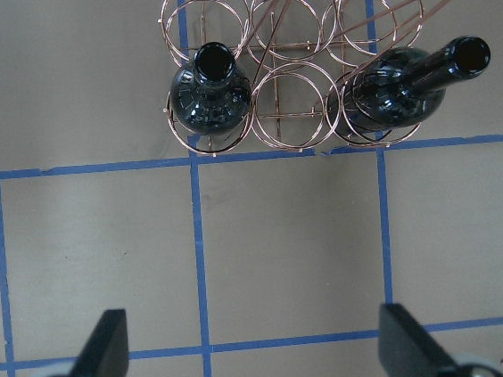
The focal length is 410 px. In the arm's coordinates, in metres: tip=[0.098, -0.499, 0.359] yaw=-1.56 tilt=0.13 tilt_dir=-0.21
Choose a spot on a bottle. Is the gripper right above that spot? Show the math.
Bottle: at (210, 89)
Where the gripper would land: (222, 220)
Offset right in the image ≈ -0.014 m
Offset up in the image ≈ 0.112 m
Image right, in the arm's axes = (cos(yaw), sin(yaw)) = (cos(-1.56), sin(-1.56)) = (0.011, -1.000)
Image up, in the arm's axes = (-sin(yaw), cos(yaw)) = (1.000, 0.011)
Move = offset right * image right + offset up * image up = -0.014 * (0.011, -1.000) + 0.112 * (1.000, 0.011) = (0.112, 0.015) m
New position = tip + move = (0.098, -0.499) + (0.112, 0.015) = (0.210, -0.484) m
Length of the move = sqrt(0.112^2 + 0.015^2) = 0.113 m
Lined up (within 0.02 m)? 0.113 >= 0.02, so no
